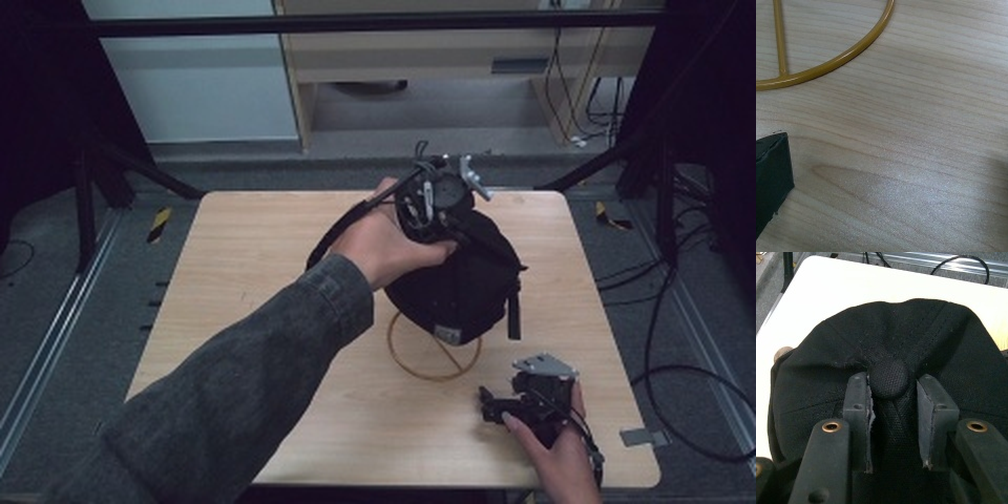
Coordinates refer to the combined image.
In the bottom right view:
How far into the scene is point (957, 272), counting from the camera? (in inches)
about 47.4 inches
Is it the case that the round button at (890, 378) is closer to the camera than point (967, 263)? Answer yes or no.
yes
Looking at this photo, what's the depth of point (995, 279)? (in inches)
about 44.9 inches
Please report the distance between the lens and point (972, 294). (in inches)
about 16.2 inches
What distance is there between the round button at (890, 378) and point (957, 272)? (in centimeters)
about 129.4 centimeters
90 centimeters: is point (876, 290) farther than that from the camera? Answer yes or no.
no
